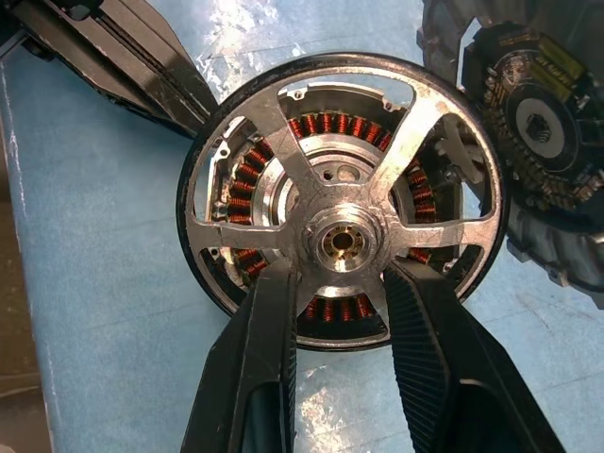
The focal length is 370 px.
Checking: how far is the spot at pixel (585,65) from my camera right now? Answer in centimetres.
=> approx. 7.1 cm
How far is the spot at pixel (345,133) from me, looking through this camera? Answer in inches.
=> approx. 5.0 in
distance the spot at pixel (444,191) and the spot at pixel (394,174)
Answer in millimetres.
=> approx. 41 mm
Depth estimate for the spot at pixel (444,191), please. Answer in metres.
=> approx. 0.124 m
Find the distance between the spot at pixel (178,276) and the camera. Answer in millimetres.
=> approx. 158 mm
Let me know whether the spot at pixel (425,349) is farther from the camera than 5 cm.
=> yep
